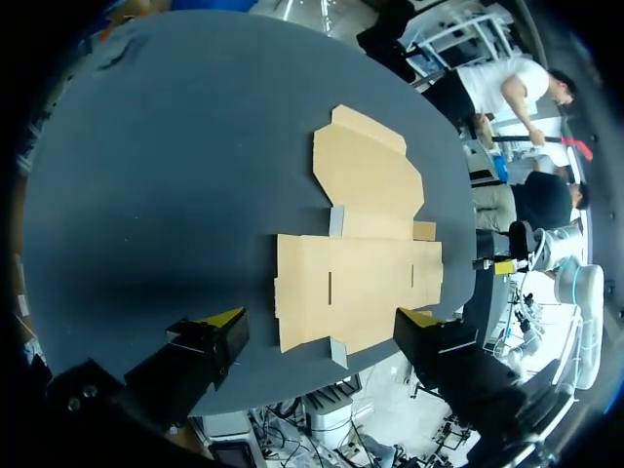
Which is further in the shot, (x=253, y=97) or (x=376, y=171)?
(x=376, y=171)

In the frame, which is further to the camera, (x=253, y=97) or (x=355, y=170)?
(x=355, y=170)

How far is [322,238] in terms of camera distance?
0.265m

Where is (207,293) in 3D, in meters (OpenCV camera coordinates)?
(-0.120, 0.056, 0.188)

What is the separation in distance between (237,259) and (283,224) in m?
0.067

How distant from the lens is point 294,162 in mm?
249

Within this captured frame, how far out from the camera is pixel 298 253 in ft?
0.798

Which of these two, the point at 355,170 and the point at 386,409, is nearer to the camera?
the point at 355,170

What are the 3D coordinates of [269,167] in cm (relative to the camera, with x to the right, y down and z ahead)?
(-6.1, -8.8, 23.1)

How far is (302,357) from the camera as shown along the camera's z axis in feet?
0.792

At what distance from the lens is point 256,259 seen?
0.220m

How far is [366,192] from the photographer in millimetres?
310

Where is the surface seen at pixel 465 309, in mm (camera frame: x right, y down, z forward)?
(888, 422, 980)

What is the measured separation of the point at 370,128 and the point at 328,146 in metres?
0.117

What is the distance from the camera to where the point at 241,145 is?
0.696 ft

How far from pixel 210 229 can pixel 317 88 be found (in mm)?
277

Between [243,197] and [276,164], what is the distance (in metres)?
0.060

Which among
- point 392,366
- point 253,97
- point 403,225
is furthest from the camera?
point 392,366

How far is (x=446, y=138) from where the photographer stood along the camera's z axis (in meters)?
0.535

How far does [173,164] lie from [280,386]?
0.303 meters

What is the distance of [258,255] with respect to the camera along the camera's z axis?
22.1 centimetres

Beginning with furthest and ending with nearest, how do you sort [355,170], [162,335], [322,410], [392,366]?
[392,366] → [322,410] → [355,170] → [162,335]

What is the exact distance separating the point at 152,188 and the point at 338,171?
24.3cm
